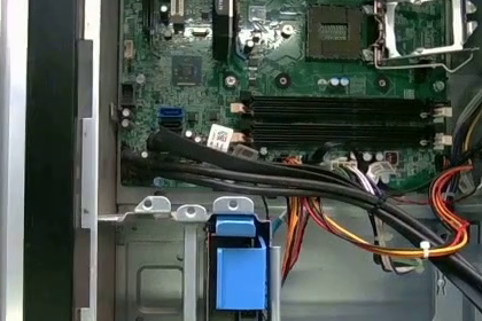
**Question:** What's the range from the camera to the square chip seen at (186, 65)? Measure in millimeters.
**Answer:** 336 mm

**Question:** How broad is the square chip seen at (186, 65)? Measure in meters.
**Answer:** 0.021 m

